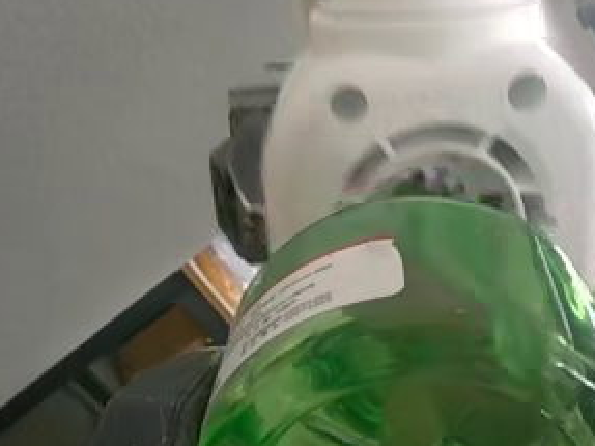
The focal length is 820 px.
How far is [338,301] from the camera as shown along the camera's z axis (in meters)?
0.076

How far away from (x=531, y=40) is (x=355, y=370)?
0.082 m

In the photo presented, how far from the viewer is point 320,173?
0.445 ft

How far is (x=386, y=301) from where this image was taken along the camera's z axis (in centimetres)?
7.4

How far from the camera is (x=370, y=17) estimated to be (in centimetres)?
13.6

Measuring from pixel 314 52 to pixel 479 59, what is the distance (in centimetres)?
2.7

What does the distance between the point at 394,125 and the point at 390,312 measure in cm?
6.4

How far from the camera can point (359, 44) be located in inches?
5.33

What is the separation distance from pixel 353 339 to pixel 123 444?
2.3 centimetres

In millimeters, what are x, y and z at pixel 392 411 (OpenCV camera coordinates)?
(9, 17, 73)

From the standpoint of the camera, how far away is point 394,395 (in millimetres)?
72

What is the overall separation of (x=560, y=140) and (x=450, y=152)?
18 millimetres

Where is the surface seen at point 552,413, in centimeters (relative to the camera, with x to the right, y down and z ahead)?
(2.3, 1.7, 7.1)

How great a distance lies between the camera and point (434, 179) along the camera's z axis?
0.426ft

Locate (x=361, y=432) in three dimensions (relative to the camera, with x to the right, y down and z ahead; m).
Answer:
(0.006, 0.019, 0.074)

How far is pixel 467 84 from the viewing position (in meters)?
0.131

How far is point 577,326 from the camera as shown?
77 mm

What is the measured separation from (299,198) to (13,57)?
1.948ft
